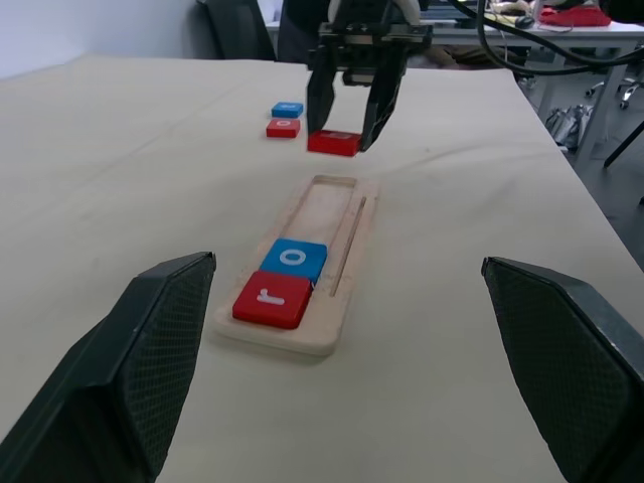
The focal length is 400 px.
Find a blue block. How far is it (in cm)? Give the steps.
Location: (292, 257)
Opposite edges: (269, 251), (322, 265)
Span in pixels = √((322 − 269)² + (265 − 251)²) = 55 px
Physical span ≈ 2.9 cm
Depth = focal length × physical span ÷ span in pixels = 400 × 2.9 ÷ 55 = 21.1 cm
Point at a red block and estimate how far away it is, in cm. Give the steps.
Location: (274, 299)
Opposite edges: (242, 292), (306, 306)
Span in pixels = √((306 − 242)² + (306 − 292)²) = 66 px
Physical span ≈ 3.0 cm
Depth = focal length × physical span ÷ span in pixels = 400 × 3.0 ÷ 66 = 18.2 cm
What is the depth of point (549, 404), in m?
0.07
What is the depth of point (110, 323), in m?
0.06
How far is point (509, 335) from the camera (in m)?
0.09
